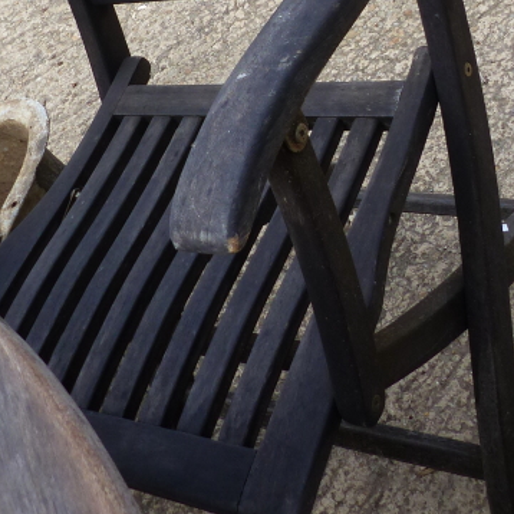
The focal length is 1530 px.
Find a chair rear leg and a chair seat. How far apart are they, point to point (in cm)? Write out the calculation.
Chair rear leg: pixel (481, 259), depth ≈ 131.9 cm
Chair seat: pixel (200, 310), depth ≈ 137.6 cm
Difference across the image ≈ 25.0 cm
Depth difference = 137.6 − 131.9 = 5.7 cm
Straight-line distance = √(difference across the image² + depth difference²) = √(25.0² + 5.7²) = 25.6 cm
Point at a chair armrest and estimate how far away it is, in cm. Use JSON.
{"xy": [303, 36], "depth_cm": 106.5}
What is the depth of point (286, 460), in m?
1.224
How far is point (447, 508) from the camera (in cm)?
157.5
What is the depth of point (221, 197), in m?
0.982
